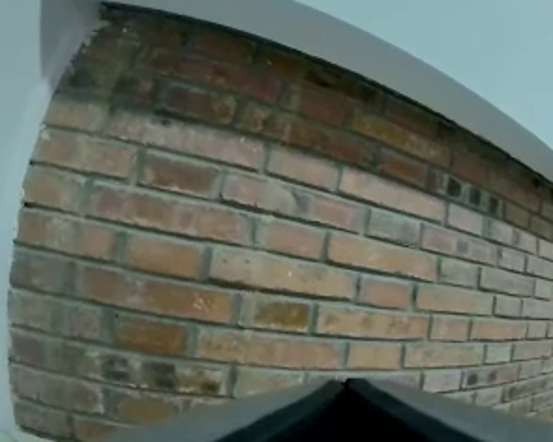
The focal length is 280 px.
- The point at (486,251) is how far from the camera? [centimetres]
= 51.3
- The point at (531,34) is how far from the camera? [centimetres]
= 42.1
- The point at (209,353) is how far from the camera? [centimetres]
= 40.4
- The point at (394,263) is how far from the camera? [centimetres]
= 46.9
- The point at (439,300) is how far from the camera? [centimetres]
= 48.0
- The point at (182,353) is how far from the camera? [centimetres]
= 39.7
